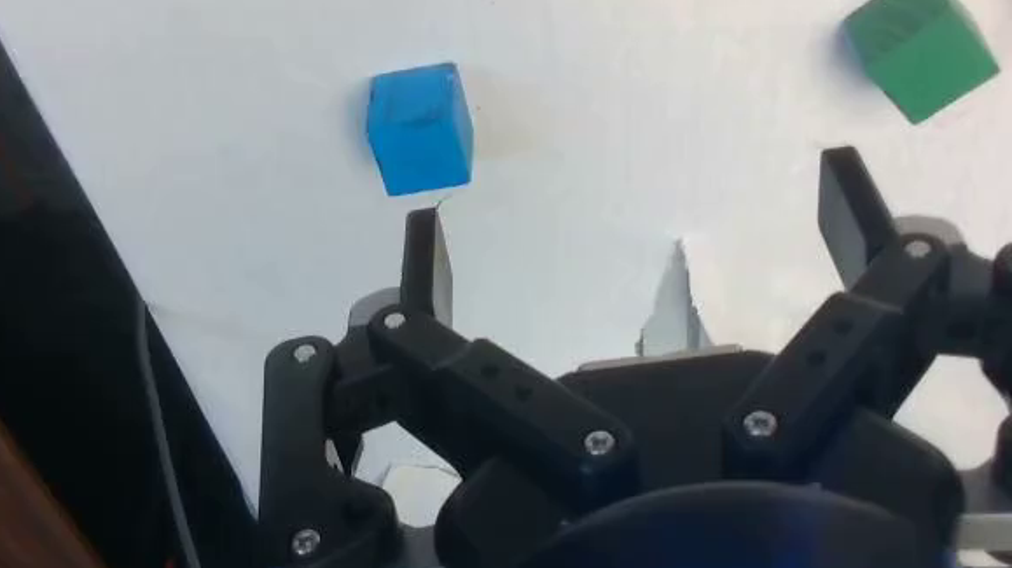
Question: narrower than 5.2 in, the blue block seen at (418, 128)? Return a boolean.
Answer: True

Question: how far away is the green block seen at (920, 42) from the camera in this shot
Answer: About 20.3 in.

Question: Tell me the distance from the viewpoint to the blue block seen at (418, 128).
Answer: About 22.3 in.

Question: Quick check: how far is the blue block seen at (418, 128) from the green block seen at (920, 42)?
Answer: About 9.9 in.

